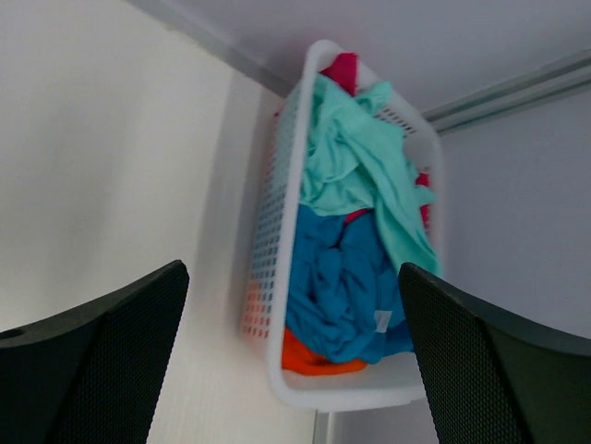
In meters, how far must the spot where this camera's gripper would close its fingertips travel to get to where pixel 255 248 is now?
0.244

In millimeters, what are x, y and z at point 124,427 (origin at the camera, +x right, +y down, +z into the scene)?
(-46, 54, 94)

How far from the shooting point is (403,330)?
1.414 feet

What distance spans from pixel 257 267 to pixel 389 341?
0.597 ft

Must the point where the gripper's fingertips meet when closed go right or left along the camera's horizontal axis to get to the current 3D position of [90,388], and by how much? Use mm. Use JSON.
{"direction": "left", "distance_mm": 43}

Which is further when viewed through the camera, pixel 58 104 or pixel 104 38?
pixel 104 38

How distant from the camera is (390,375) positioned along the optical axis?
0.393 metres

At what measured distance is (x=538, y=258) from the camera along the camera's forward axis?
39.8cm

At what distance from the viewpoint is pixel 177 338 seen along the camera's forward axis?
33.0 cm

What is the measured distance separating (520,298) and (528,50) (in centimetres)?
27.2

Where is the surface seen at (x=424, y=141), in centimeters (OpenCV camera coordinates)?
(18.1, -11.4, 51.2)

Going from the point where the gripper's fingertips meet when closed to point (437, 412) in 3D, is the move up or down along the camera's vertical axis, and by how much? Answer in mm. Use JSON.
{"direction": "down", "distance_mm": 38}

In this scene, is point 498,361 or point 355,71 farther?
point 355,71

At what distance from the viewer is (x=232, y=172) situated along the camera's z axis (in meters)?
0.385

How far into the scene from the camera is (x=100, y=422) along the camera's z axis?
8.3 cm

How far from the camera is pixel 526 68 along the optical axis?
0.414 metres

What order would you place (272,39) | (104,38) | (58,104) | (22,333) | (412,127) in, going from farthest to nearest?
(412,127)
(272,39)
(104,38)
(58,104)
(22,333)

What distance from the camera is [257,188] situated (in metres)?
0.404

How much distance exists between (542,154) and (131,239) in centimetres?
45.8

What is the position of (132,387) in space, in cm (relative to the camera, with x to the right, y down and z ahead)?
(-4.5, 4.6, 9.9)

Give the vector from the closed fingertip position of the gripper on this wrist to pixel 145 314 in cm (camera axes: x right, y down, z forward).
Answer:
(-4.2, 1.0, -4.3)

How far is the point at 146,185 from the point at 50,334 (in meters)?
0.275

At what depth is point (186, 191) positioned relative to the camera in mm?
351

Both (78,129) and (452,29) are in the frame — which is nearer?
(78,129)

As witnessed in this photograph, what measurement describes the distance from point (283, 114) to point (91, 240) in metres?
0.237

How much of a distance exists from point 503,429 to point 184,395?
0.314 m

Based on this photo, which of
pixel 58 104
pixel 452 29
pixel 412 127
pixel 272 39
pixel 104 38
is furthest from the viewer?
pixel 412 127
